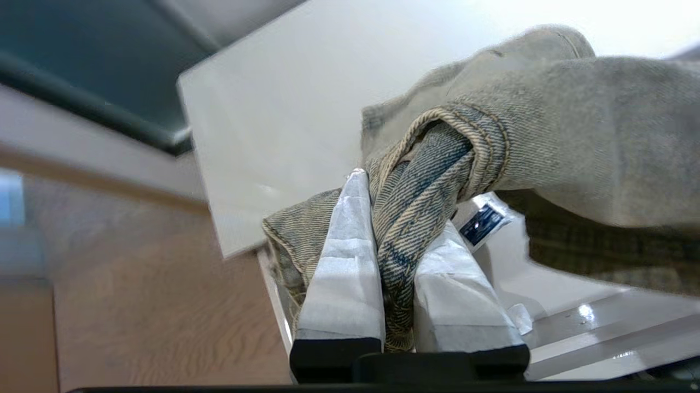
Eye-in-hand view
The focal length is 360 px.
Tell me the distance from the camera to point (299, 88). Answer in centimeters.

55.2 cm

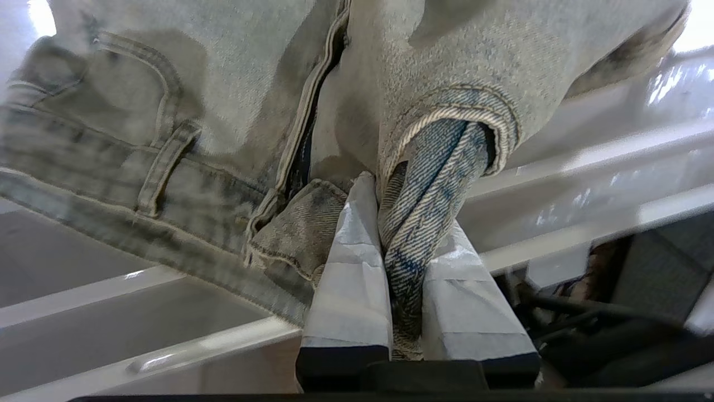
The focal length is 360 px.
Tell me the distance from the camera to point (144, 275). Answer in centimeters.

23.6 cm

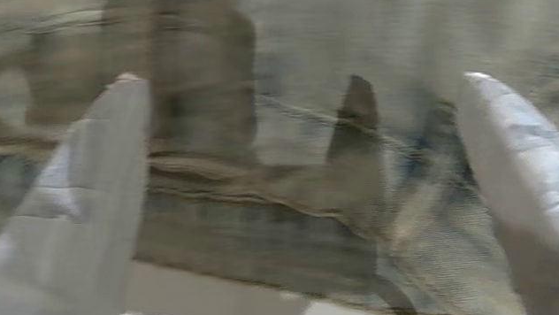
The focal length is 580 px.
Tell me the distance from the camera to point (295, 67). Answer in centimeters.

19.2 cm

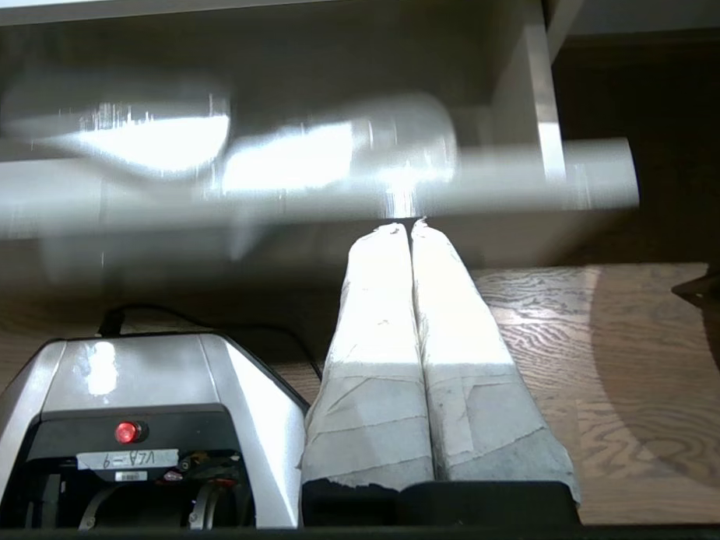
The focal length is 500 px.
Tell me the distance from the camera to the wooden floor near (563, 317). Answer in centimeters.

87.2 cm

